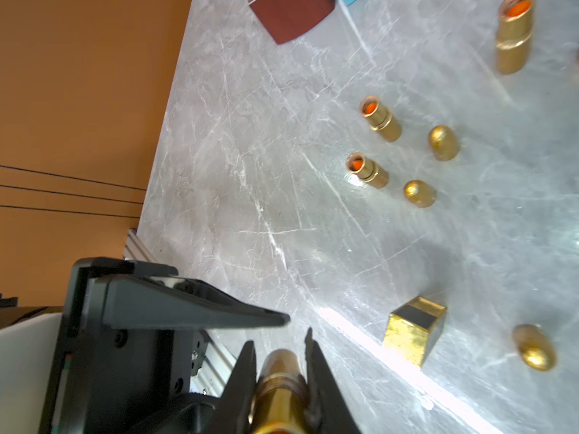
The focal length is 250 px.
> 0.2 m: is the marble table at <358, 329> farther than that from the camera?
Yes.
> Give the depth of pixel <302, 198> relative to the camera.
0.305 m.
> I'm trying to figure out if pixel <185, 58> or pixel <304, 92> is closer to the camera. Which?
Pixel <304, 92>.
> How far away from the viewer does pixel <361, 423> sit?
0.240 m.
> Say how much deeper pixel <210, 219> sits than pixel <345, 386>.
0.167 m.
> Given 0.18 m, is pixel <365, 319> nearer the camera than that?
No.
